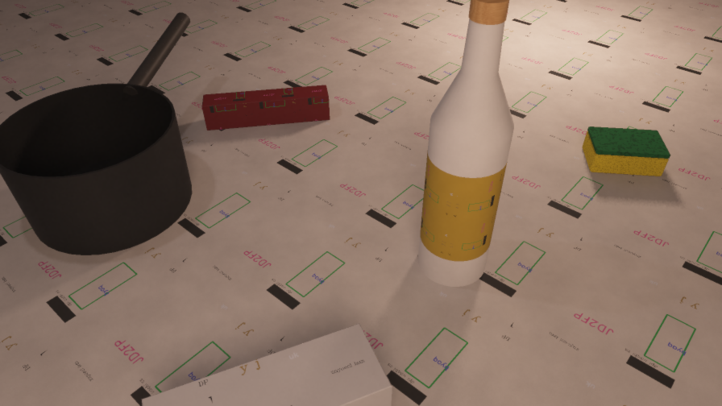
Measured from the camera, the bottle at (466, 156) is 48.8 centimetres away.
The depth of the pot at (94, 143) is 75.3 centimetres.
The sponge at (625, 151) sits 72.7 centimetres from the camera.
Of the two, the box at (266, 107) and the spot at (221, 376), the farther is the box at (266, 107).
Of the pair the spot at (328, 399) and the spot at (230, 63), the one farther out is the spot at (230, 63).
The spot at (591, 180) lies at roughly 74.0 centimetres from the camera.
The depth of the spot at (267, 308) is 57.9 centimetres.
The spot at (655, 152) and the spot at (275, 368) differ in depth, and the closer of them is the spot at (275, 368).
